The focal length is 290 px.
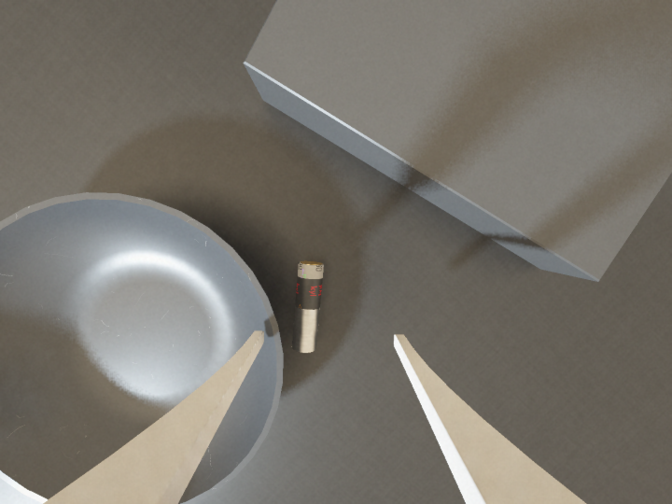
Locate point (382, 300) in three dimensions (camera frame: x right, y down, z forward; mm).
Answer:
(28, 29, 174)

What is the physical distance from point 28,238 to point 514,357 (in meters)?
0.272

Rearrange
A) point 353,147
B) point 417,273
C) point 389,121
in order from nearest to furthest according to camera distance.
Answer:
point 389,121 < point 353,147 < point 417,273

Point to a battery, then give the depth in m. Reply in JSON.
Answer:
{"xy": [307, 306], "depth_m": 0.159}

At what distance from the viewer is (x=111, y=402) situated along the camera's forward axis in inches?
6.76

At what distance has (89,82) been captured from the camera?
0.520 ft

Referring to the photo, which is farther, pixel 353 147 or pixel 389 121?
pixel 353 147

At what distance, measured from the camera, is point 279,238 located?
0.556 ft

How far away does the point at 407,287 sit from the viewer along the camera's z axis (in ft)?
0.571

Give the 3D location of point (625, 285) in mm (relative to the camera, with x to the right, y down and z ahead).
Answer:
(177, 20, 177)

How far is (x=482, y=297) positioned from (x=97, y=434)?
0.237 m

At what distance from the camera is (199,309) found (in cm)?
16.8

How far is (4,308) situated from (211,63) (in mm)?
168

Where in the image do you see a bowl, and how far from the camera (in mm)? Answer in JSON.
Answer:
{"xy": [122, 338], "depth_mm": 169}

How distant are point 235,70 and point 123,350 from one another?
17.2 centimetres

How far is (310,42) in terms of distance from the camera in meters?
0.123

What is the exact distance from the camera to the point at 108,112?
160 mm

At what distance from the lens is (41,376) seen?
16.1 centimetres

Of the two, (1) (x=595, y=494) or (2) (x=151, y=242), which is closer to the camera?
(2) (x=151, y=242)
